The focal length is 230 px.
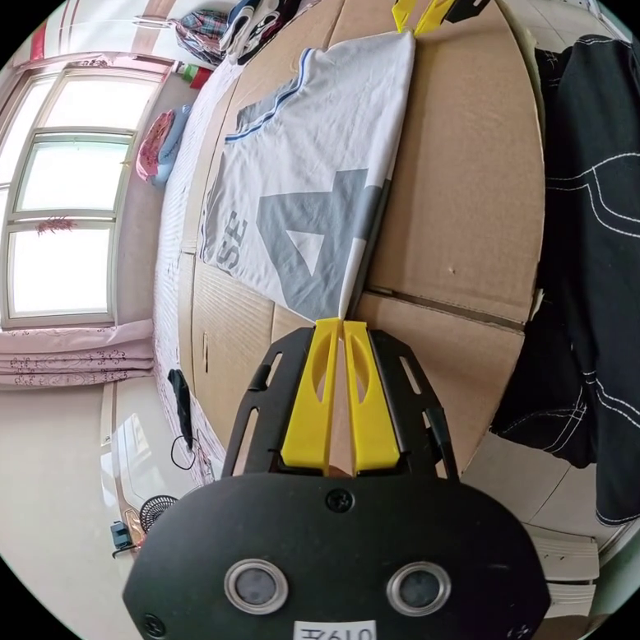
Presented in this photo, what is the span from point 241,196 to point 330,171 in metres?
0.290

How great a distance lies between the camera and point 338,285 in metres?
0.276

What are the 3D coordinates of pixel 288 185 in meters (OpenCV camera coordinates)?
(-0.054, -0.220, 0.343)

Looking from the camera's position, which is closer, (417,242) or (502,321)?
(502,321)

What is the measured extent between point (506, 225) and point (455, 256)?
0.055 metres

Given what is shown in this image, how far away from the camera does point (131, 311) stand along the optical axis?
8.280ft

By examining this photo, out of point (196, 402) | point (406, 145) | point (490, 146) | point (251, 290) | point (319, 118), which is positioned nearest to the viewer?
point (490, 146)

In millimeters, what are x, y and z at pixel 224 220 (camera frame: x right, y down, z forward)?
(-249, -256, 538)

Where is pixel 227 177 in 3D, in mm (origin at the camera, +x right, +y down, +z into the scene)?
(-252, -379, 525)

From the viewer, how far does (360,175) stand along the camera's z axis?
0.799 ft

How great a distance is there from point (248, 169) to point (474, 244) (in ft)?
1.614

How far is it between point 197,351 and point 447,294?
920mm

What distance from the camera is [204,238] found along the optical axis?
1.995ft

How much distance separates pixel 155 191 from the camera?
2.255m

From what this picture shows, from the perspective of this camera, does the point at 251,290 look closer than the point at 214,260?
Yes

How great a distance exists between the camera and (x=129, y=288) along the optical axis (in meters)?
2.453

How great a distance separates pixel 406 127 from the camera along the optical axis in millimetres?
197

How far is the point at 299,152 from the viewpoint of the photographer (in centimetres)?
31.8

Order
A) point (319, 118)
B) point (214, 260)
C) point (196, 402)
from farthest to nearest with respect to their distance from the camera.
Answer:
point (196, 402) → point (214, 260) → point (319, 118)

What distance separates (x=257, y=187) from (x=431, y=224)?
14.48 inches

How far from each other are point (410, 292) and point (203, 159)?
1.151m

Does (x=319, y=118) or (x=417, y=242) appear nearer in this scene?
(x=417, y=242)

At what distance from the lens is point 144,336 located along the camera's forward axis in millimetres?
2586
